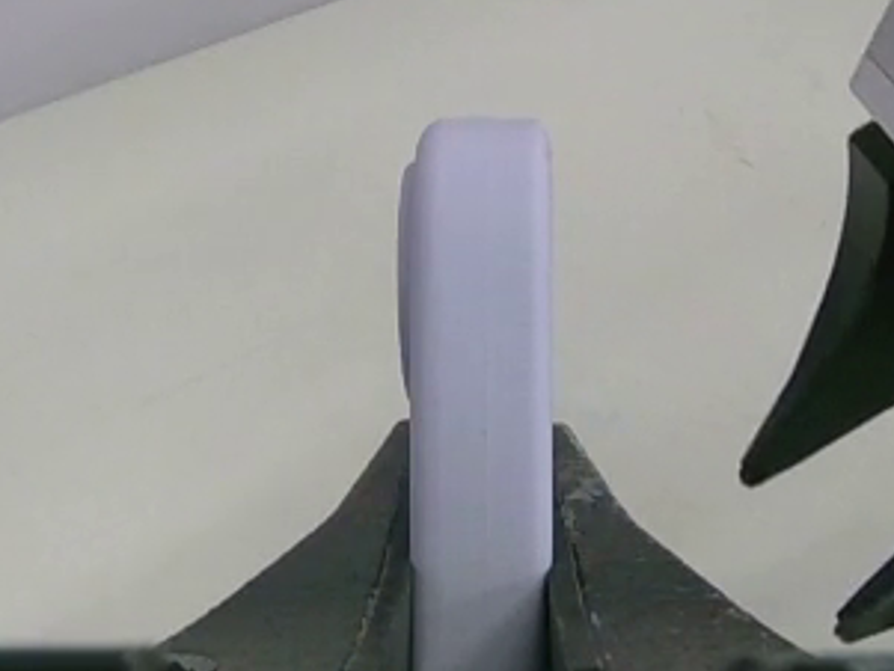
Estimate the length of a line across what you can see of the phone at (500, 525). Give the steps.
Real span ≈ 1.2 cm
Opposite edges: (411, 525), (550, 525)
Span in pixels = 550 − 411 = 139 px
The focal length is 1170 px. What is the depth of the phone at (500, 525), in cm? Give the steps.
Depth = focal length × real span / span in pixels = 1170 × 1.2 / 139 = 10.1 cm
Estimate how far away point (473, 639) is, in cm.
9.7
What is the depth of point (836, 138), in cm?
76.2
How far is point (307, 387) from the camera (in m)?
0.619
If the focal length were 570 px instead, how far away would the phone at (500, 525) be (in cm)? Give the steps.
Depth = focal length × real span / span in pixels = 570 × 1.2 / 139 = 4.9 cm
